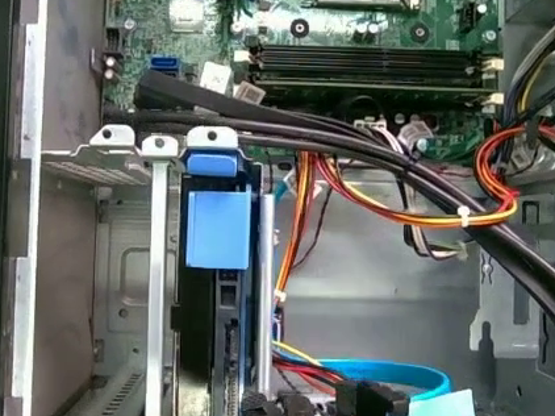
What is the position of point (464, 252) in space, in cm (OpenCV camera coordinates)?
(10.7, 2.5, 30.3)

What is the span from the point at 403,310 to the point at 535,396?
0.087 meters

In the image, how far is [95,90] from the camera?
1.009 feet

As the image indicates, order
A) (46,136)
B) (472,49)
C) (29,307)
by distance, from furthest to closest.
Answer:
(472,49), (46,136), (29,307)

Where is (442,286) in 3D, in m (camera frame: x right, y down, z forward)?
(0.106, 0.050, 0.340)

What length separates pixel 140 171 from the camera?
229 mm

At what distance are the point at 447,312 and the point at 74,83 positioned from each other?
0.867 feet

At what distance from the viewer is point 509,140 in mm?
314

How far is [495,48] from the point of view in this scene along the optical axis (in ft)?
1.084

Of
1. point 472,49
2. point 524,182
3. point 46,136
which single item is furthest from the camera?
point 472,49

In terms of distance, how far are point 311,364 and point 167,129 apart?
0.130 meters

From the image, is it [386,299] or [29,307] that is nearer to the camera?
[29,307]

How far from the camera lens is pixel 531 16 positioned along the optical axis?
33.4cm

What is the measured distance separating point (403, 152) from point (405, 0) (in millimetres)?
111

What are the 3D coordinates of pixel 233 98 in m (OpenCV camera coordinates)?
(-0.021, -0.052, 0.248)

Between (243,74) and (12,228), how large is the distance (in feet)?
0.592

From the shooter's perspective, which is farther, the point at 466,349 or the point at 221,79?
the point at 466,349

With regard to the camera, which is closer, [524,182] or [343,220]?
[524,182]

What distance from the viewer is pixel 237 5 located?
32.1 centimetres

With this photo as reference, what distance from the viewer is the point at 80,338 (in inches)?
11.18

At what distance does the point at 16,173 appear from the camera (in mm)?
161

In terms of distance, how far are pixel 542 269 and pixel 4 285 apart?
0.210 metres

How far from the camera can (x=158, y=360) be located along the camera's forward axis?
175 millimetres
